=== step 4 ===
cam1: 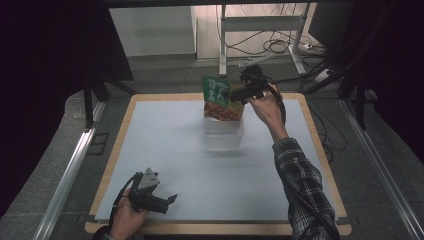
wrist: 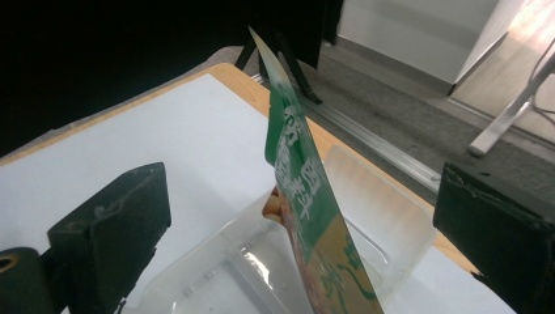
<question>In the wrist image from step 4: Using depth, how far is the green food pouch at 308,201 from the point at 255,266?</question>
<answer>~162 millimeters</answer>
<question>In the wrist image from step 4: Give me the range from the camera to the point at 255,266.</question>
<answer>~302 millimeters</answer>
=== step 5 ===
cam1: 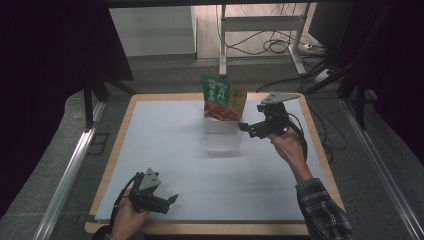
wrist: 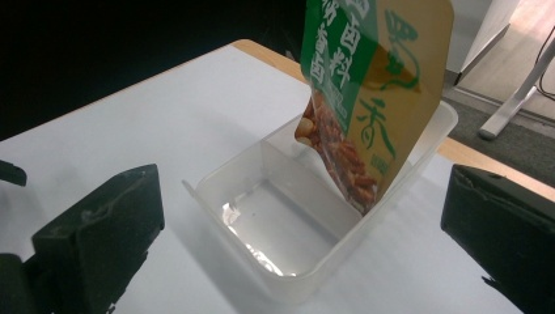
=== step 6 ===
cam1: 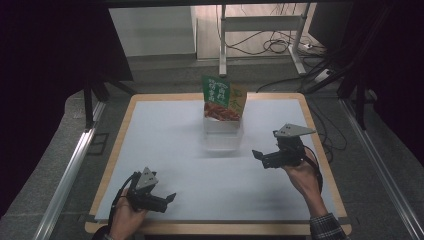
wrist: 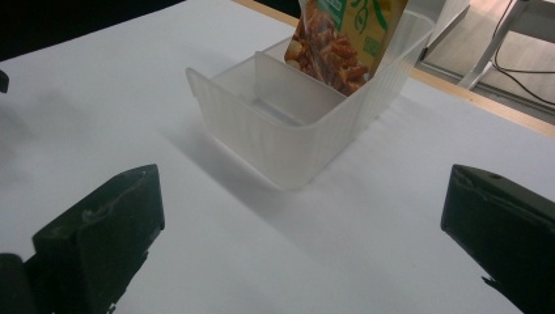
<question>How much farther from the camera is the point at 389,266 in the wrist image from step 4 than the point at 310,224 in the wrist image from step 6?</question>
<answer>44 millimeters</answer>
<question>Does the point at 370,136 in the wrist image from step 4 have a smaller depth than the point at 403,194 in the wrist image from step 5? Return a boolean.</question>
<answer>false</answer>
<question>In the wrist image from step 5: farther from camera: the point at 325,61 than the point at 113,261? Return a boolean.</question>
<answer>true</answer>
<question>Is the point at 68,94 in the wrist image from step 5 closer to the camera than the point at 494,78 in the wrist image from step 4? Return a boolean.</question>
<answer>true</answer>
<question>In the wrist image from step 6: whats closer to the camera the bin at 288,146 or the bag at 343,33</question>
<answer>the bin</answer>
